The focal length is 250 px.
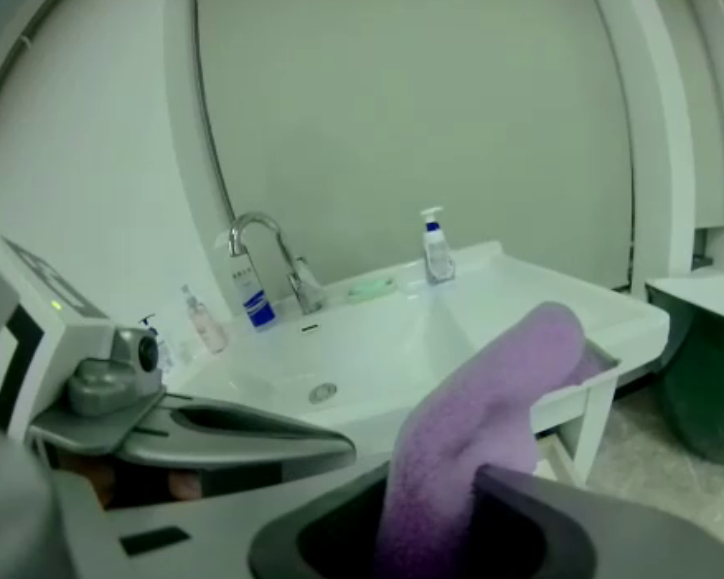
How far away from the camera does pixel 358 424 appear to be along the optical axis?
0.188 meters

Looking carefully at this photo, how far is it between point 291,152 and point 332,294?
1.566 ft

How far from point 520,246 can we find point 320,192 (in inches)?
27.48

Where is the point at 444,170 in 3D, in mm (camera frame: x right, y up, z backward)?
(242, 385, -743)

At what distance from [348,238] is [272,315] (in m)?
0.348

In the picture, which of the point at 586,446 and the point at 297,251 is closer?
the point at 586,446

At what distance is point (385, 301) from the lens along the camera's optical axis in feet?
1.799

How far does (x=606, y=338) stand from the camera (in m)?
0.153

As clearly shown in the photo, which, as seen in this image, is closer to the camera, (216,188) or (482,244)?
(482,244)

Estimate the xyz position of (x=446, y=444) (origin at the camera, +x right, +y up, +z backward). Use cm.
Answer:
(2.6, -5.0, -6.8)

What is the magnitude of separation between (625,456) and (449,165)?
4.030 feet

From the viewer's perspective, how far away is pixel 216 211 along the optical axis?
773 mm

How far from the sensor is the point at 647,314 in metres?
0.154

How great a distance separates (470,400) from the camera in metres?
0.075

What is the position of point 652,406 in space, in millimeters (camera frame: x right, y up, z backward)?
(1211, -456, -519)

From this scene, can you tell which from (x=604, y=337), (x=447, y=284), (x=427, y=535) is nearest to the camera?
(x=427, y=535)

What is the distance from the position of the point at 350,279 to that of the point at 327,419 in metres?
0.470

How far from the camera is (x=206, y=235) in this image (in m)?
0.709

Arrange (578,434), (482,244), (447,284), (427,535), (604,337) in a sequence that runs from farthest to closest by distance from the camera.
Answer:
(482,244) → (447,284) → (578,434) → (604,337) → (427,535)

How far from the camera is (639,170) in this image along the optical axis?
601mm

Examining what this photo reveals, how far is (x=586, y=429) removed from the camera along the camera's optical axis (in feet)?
0.695

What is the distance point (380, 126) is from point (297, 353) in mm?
687
